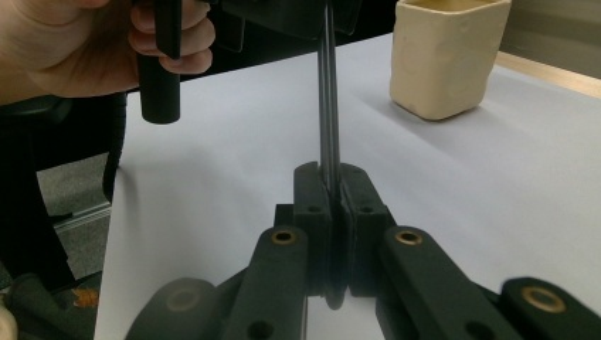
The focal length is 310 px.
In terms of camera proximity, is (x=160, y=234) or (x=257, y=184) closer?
(x=160, y=234)

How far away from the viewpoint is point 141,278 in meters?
0.212

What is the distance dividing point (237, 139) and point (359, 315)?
0.747 feet

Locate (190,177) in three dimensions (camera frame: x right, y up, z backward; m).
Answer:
(-0.105, -0.008, -0.297)

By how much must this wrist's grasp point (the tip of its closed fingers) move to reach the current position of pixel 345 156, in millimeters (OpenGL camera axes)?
(35, 19, -184)

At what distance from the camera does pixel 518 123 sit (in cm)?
30.7

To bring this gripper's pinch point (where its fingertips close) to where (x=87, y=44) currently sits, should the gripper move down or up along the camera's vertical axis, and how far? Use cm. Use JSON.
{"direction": "up", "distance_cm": 8.7}

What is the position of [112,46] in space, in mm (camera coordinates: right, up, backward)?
(-124, 82, -203)

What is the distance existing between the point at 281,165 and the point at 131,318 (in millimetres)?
168

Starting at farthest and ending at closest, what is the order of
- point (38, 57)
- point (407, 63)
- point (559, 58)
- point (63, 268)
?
point (559, 58) > point (63, 268) > point (407, 63) > point (38, 57)

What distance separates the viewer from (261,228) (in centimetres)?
23.6

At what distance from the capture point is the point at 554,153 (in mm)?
267

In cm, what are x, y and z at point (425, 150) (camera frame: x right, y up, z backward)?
(11.9, 1.7, -29.0)

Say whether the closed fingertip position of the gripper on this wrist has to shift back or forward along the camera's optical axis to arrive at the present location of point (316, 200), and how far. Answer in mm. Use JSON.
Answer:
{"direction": "back", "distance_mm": 27}

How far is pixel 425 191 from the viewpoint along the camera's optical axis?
24.7cm

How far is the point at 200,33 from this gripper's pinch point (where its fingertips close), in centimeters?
13.7

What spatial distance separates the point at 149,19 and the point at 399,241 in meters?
0.174

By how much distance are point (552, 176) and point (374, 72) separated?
265mm

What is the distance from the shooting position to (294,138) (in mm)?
331

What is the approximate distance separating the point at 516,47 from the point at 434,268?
171.3 cm

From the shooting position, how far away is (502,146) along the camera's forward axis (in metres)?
0.283

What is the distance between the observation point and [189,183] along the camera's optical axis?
28.9cm

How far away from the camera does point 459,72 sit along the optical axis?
29.1 centimetres

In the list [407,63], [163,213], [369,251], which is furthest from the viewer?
[407,63]

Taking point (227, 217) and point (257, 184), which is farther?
point (257, 184)

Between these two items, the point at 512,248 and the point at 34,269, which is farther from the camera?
the point at 34,269

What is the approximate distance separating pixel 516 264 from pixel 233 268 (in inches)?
7.17
